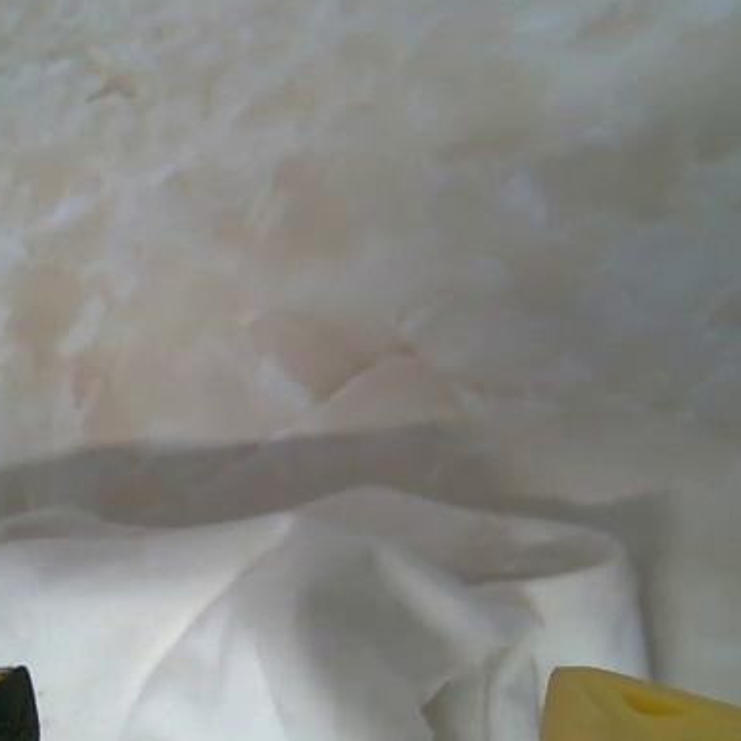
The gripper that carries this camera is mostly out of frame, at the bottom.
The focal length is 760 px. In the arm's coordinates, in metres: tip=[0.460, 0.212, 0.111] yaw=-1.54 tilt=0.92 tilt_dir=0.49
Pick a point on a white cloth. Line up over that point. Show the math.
White cloth: pixel (304, 690)
Spot straight below the gripper: (483, 699)
Error right in the image ≈ -0.027 m
Error up in the image ≈ 0.002 m
Image right, in the arm's axes = (cos(yaw), sin(yaw)) = (cos(-1.54), sin(-1.54)) = (0.031, -1.000)
Image up, in the arm's axes = (-sin(yaw), cos(yaw)) = (1.000, 0.031)
Move = error right · image right + error up · image up = -0.027 · (0.031, -1.000) + 0.002 · (1.000, 0.031) = (0.001, 0.027) m
Goal = tip + move = (0.460, 0.212) + (0.001, 0.027) = (0.461, 0.239) m
Distance to move = √(0.001² + 0.027²) = 0.027 m
Lined up to begin with (within 0.02 m)? 0.027 ≥ 0.02, so no
